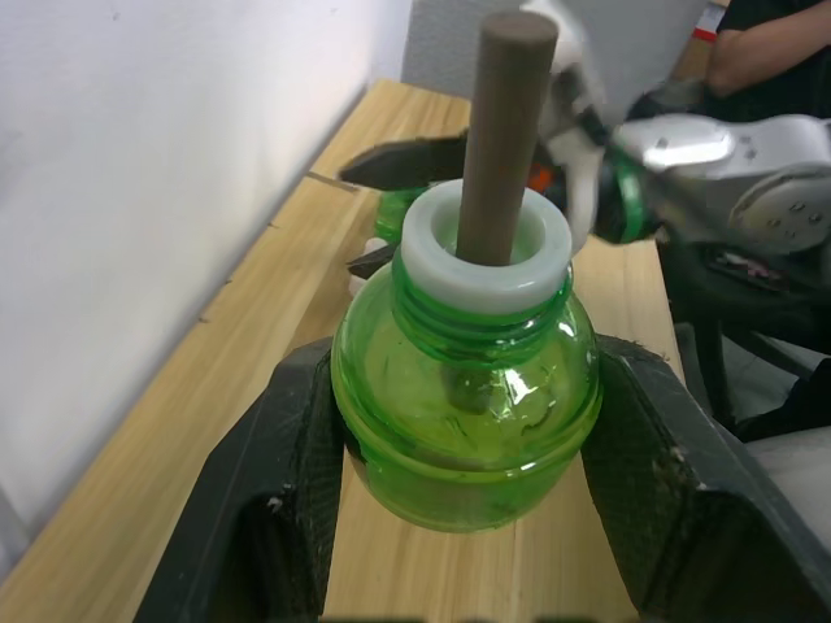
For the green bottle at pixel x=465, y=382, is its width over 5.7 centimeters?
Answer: no
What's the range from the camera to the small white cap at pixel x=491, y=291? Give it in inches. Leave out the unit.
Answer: 2.4
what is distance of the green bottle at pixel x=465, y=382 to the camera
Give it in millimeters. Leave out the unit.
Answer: 68
